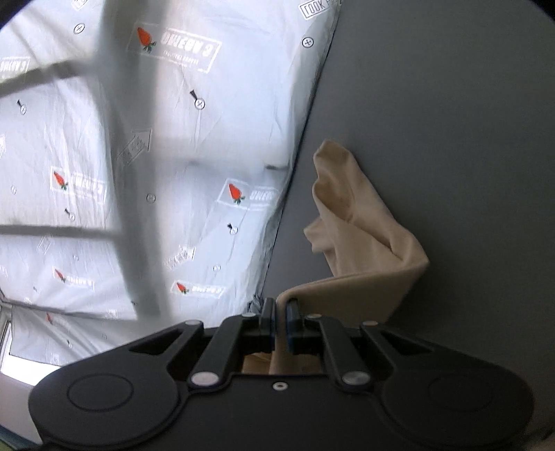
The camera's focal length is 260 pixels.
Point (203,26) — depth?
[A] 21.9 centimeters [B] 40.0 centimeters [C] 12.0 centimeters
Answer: B
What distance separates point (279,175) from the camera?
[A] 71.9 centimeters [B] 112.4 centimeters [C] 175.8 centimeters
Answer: A
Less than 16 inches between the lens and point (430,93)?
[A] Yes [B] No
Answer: A
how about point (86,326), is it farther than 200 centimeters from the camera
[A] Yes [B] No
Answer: B
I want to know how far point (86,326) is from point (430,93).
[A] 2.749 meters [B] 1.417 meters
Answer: B
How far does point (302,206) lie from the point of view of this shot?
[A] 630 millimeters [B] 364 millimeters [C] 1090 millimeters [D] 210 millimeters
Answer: A
